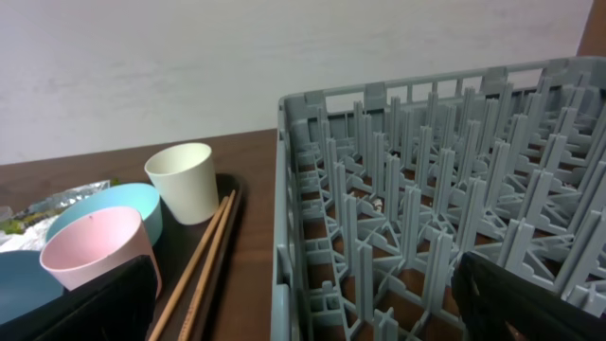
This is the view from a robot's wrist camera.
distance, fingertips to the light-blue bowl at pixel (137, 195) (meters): 0.357
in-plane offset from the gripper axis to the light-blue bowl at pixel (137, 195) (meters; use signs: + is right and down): -0.207, 0.120
